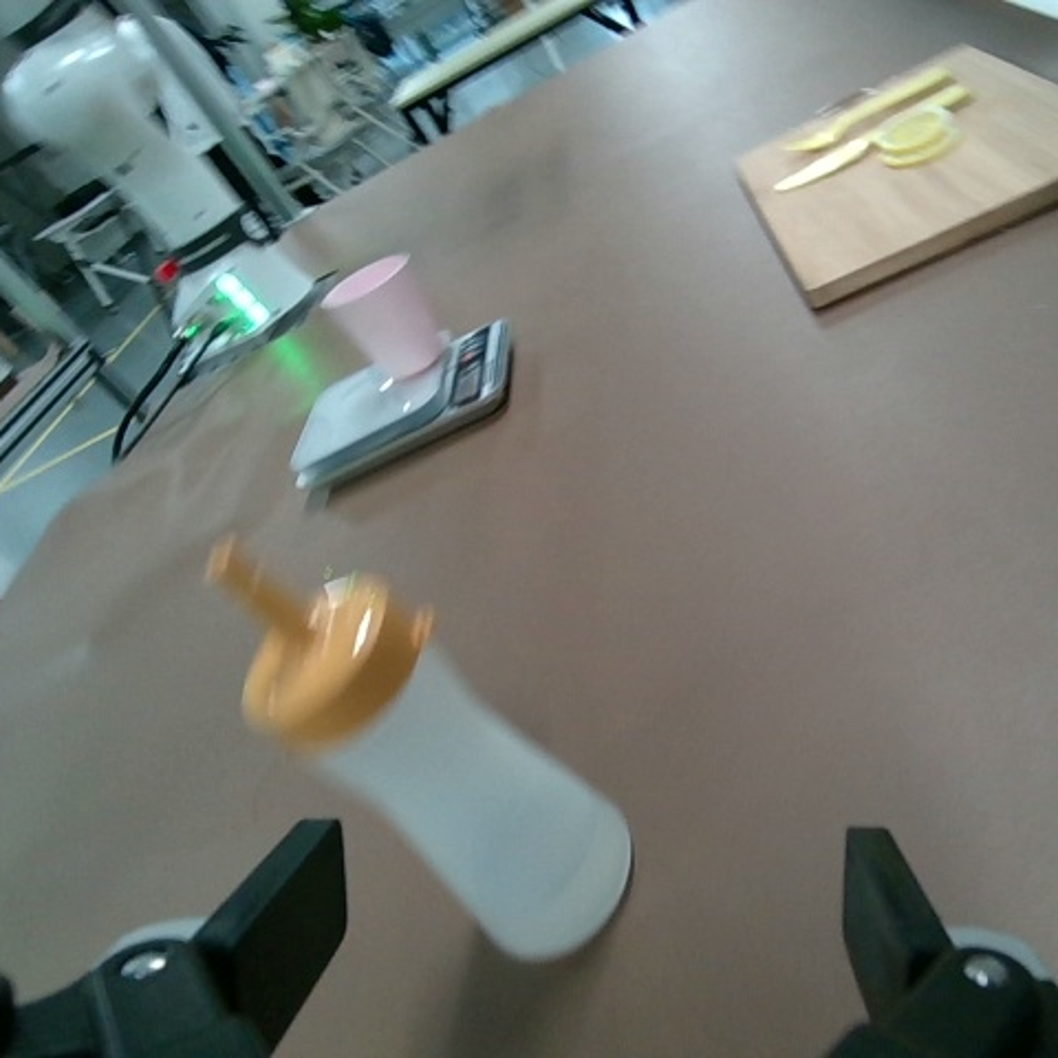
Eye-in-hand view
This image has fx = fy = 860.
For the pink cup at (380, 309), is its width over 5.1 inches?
no
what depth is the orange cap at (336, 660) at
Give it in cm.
25.0
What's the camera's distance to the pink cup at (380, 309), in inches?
27.1
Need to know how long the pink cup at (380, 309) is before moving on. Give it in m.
0.102
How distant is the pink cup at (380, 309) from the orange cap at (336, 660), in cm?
50.7
